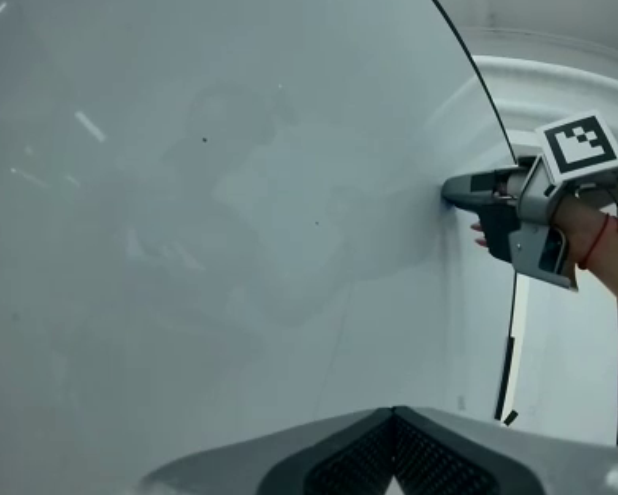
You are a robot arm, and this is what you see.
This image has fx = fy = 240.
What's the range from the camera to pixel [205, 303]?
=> 12.2 cm
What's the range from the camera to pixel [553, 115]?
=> 54.1 cm
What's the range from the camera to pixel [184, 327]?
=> 11.5 cm
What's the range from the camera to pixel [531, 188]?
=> 14.7 cm
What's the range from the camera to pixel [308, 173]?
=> 16.4 cm
